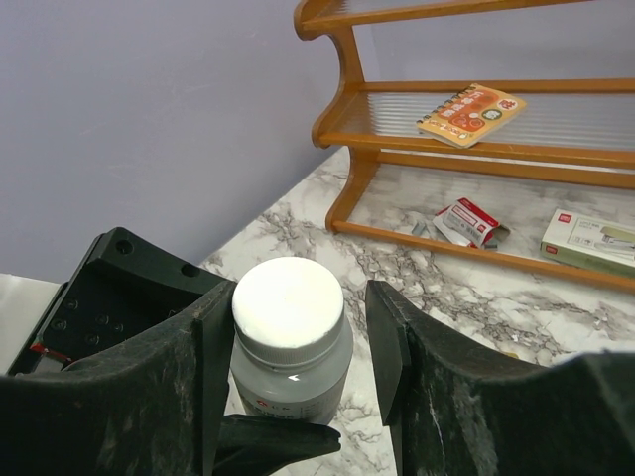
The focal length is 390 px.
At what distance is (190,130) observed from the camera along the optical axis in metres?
0.613

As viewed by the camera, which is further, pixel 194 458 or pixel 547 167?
pixel 547 167

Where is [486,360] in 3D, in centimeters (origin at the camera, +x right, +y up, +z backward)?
(3.1, -2.3, -7.2)

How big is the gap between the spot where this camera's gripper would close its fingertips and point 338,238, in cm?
47.4

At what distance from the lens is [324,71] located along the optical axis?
730mm

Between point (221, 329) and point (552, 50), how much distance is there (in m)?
0.626

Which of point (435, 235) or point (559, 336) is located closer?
point (559, 336)

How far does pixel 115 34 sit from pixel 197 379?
55.3 centimetres

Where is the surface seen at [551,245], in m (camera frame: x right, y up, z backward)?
(0.275, -0.007, -0.460)

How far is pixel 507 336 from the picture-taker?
1.447ft

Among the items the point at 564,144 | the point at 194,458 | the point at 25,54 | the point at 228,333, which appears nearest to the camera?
the point at 194,458

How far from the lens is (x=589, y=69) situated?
0.523 metres

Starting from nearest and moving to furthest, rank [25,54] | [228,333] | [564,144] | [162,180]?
[228,333]
[564,144]
[25,54]
[162,180]

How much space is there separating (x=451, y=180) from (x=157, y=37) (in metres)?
0.481

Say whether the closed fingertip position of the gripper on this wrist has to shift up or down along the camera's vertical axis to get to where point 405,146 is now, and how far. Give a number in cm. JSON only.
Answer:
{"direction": "up", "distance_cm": 13.1}

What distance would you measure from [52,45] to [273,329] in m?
0.525

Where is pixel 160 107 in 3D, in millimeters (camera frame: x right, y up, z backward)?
(-234, 194, -570)

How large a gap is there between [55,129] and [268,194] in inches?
14.29

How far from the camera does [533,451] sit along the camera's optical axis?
0.145 feet

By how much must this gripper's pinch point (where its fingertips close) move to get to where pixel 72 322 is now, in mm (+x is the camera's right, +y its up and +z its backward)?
(-99, -17, -17)

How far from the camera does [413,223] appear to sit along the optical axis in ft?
1.945

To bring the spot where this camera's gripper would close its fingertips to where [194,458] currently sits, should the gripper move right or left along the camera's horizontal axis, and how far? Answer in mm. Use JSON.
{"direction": "left", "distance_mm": 24}

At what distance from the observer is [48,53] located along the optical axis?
18.21 inches

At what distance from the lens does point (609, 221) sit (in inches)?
19.36

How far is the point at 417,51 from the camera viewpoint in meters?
0.721

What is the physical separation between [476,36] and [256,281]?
64.4 cm
